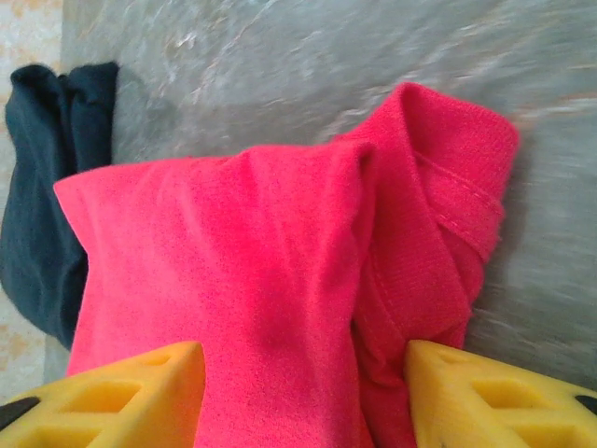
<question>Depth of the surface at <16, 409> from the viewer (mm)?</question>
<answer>Approx. 61 mm.</answer>
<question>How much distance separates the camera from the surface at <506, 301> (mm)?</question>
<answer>Approx. 88 mm.</answer>
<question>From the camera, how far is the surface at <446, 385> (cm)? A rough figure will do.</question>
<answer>Approx. 7 cm.</answer>
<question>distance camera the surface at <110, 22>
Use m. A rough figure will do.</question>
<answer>Approx. 0.29 m.</answer>
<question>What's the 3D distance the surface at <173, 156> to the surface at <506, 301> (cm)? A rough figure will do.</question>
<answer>Approx. 18 cm.</answer>
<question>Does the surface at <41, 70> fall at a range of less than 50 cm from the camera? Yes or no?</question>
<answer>Yes.</answer>
